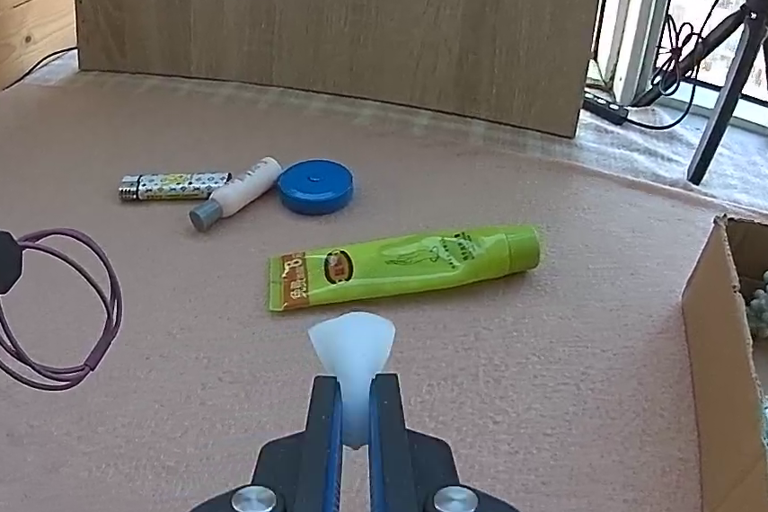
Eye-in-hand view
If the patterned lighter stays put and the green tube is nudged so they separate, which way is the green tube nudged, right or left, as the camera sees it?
Right
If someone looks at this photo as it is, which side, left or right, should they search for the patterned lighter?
Left
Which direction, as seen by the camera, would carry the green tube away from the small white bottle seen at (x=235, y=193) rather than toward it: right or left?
Right
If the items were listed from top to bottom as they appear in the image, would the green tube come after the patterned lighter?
Yes
